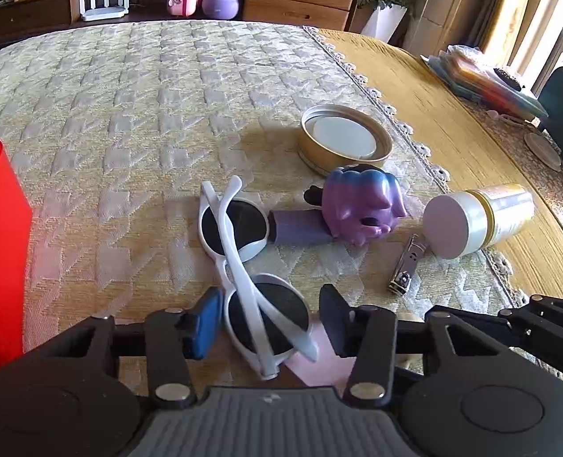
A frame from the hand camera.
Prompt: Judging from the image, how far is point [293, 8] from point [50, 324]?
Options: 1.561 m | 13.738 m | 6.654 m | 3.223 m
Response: 1.561 m

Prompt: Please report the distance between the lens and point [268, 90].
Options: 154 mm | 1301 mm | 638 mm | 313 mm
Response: 313 mm

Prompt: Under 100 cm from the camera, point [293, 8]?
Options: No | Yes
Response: No

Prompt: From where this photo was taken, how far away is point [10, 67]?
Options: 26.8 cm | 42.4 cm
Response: 26.8 cm

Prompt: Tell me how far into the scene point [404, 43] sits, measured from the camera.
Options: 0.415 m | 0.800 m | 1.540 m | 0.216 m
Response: 1.540 m

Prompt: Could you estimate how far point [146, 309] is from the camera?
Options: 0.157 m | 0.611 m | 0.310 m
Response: 0.157 m

